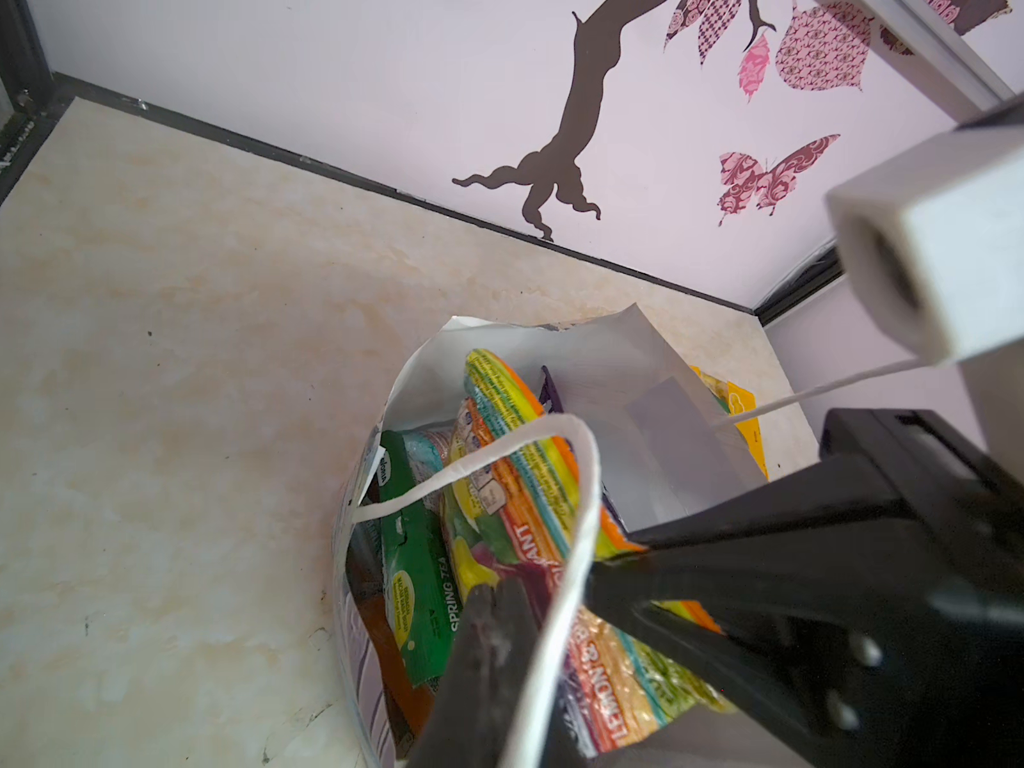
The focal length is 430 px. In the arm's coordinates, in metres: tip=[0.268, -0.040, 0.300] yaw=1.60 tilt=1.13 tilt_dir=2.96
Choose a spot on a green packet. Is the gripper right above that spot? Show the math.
Green packet: at (418, 577)
Spot straight below the gripper: (358, 659)
Offset right in the picture ≈ 0.017 m
Offset up in the picture ≈ 0.031 m
Picture right, in the arm's axes = (cos(yaw), sin(yaw)) = (cos(1.60), sin(1.60)) = (-0.029, 1.000)
Picture up, in the arm's axes = (-sin(yaw), cos(yaw)) = (-1.000, -0.029)
Move = offset right * picture right + offset up * picture up = 0.017 * (-0.029, 1.000) + 0.031 * (-1.000, -0.029) = (-0.031, 0.016) m
Goal = tip + move = (0.268, -0.040) + (-0.031, 0.016) = (0.237, -0.024) m
Length of the move = sqrt((-0.031)^2 + 0.016^2) = 0.035 m
Lined up (within 0.02 m)? 0.035 >= 0.02, so no
